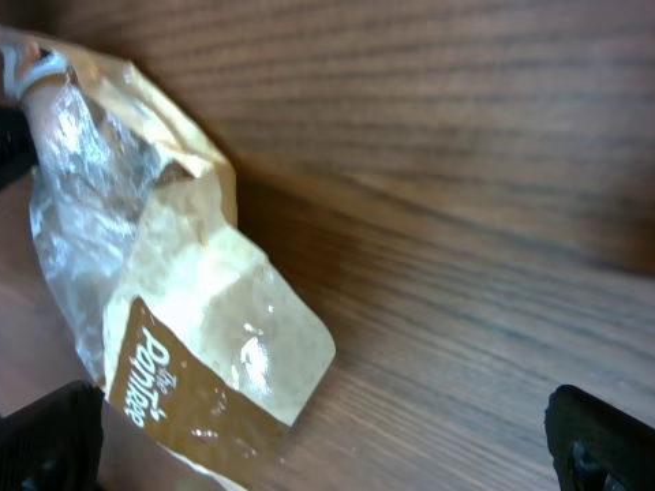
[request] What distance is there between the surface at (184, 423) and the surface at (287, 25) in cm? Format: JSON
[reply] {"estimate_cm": 14.5}
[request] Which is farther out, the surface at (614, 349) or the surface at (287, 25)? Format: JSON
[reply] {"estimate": "surface at (287, 25)"}
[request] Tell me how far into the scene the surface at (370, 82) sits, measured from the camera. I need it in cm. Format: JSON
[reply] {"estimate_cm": 13.3}
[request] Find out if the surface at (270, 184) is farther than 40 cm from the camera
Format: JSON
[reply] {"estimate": false}
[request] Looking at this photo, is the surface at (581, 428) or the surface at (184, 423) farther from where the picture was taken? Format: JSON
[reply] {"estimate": "surface at (184, 423)"}
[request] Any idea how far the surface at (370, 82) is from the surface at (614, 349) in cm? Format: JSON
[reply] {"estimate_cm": 10.2}
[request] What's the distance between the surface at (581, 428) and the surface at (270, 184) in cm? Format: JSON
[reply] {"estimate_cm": 12.6}
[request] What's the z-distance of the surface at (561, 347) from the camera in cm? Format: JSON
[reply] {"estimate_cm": 12.6}
